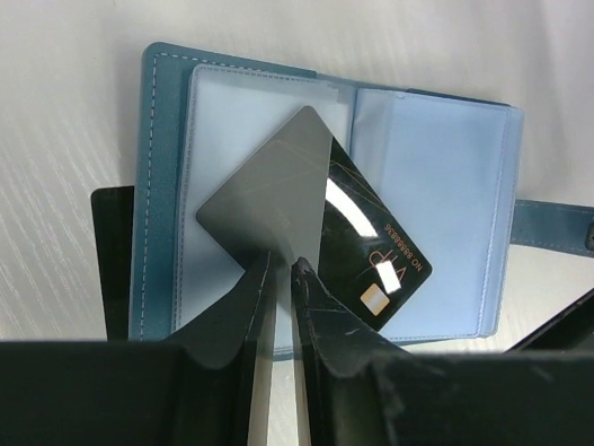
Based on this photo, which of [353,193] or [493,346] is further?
[493,346]

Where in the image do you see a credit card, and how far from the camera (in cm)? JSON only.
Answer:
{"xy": [277, 183], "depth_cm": 14.9}

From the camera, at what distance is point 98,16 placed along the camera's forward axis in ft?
0.406

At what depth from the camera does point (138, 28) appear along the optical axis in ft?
0.423

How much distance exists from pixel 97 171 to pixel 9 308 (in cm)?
4.7

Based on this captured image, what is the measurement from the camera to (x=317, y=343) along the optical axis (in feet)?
0.259

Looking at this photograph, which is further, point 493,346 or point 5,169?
point 493,346

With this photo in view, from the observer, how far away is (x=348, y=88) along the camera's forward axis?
0.516 ft

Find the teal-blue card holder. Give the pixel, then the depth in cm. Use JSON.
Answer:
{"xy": [430, 189], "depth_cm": 17.4}

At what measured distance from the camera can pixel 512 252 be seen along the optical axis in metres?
0.217

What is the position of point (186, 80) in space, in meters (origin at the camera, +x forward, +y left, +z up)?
(0.133, 0.034, 0.044)

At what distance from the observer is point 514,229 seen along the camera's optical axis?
20.5 centimetres

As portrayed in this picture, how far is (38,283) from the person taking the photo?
0.126 meters

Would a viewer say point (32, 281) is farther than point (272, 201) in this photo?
No

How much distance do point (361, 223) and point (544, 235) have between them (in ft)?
0.286

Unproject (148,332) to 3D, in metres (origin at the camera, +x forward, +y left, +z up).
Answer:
(0.141, 0.048, -0.035)

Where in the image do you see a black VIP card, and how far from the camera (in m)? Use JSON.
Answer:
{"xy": [379, 256], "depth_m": 0.169}

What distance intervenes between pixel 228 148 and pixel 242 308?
63 mm

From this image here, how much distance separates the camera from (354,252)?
165mm
